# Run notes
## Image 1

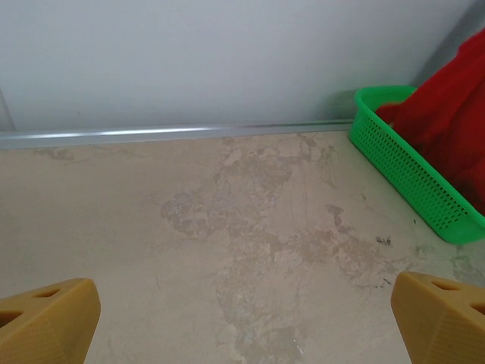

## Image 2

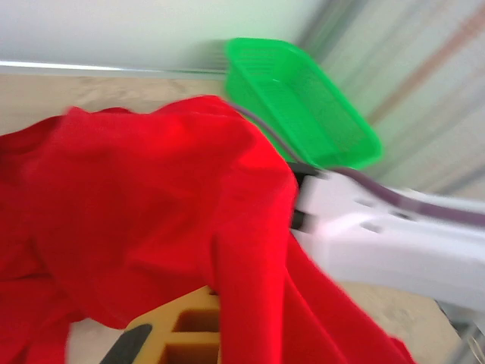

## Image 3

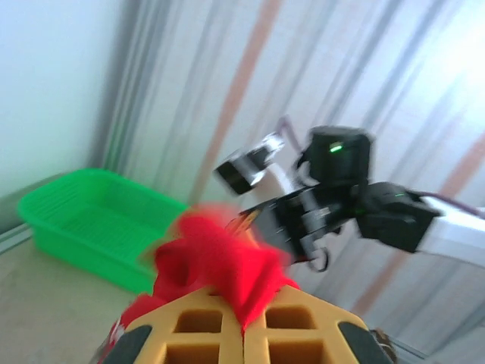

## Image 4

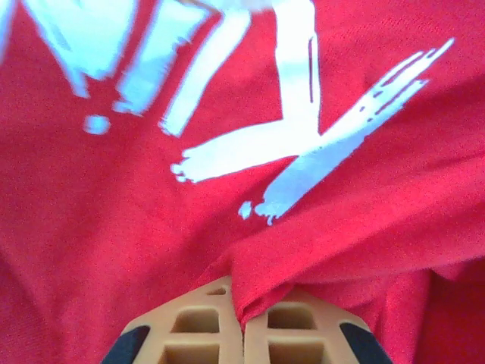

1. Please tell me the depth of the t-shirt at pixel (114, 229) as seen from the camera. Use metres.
0.095 m
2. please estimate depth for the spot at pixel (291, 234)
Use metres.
0.076 m
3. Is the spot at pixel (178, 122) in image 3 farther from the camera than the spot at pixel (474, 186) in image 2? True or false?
true
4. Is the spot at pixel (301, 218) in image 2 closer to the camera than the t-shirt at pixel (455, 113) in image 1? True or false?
true
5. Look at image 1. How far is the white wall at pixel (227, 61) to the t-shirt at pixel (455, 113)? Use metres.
0.412 m
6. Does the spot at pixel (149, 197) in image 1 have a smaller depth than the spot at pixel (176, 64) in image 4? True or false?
false
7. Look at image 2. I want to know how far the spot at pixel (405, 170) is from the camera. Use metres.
0.672 m
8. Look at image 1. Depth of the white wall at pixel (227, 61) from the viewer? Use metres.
0.548 m
